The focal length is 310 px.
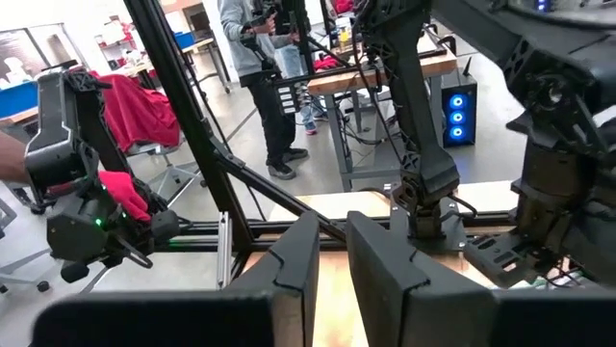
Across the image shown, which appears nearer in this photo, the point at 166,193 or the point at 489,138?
the point at 489,138

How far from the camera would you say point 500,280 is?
0.308 meters

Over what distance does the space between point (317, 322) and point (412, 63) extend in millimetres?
400

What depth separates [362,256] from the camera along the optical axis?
0.086m

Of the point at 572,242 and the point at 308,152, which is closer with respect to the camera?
the point at 572,242

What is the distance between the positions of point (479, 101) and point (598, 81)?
3.168 meters

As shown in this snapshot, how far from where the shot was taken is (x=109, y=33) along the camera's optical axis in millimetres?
4089

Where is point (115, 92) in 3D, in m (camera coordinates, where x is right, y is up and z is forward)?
(-1.386, 0.571, 2.260)

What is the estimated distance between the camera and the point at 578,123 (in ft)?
0.781

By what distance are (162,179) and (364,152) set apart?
188.6 centimetres

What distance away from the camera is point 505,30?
0.910 feet

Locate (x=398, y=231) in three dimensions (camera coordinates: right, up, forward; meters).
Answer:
(0.168, -0.111, 0.567)

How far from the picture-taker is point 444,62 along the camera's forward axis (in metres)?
1.553

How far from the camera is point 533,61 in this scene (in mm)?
254

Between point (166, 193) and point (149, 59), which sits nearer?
point (149, 59)

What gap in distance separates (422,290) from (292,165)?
2682 mm

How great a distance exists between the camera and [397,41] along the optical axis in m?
0.393

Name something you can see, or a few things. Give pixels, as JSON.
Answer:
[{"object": "table", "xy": [385, 77]}]
